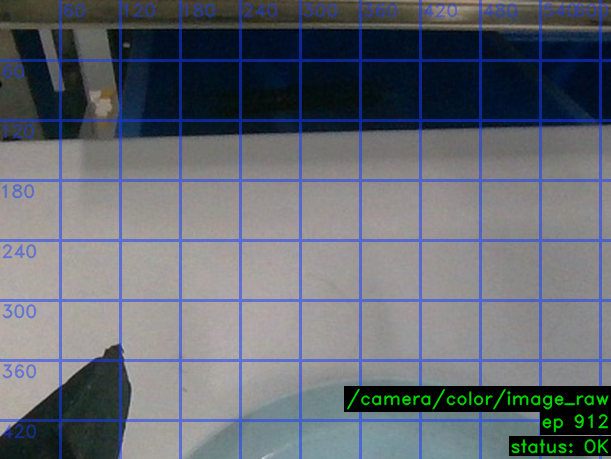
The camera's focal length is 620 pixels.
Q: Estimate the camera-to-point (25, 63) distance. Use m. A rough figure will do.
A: 0.39 m
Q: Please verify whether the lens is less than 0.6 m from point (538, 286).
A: yep
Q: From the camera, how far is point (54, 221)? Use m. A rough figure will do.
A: 0.28 m
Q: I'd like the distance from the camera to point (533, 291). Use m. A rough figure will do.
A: 0.27 m
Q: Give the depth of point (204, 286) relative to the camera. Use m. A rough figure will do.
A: 0.26 m
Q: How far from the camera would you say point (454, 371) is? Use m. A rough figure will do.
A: 0.24 m
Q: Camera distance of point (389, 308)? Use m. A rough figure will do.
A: 0.26 m
